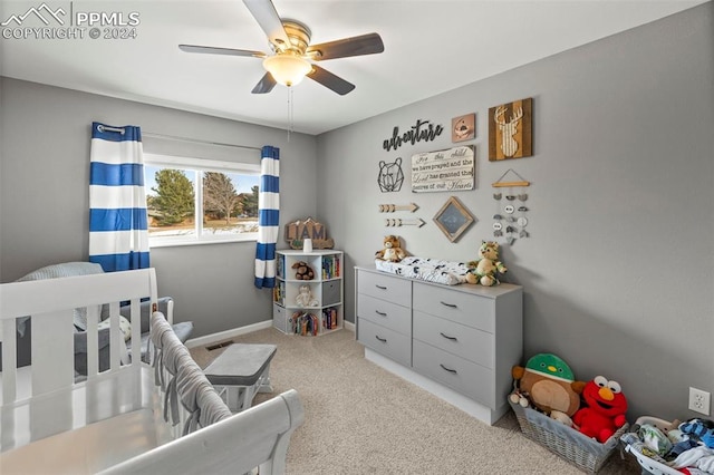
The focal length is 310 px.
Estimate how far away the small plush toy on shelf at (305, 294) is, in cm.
362.3
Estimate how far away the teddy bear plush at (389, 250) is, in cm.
313.5
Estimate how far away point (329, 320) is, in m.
3.707
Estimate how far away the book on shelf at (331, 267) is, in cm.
371.3
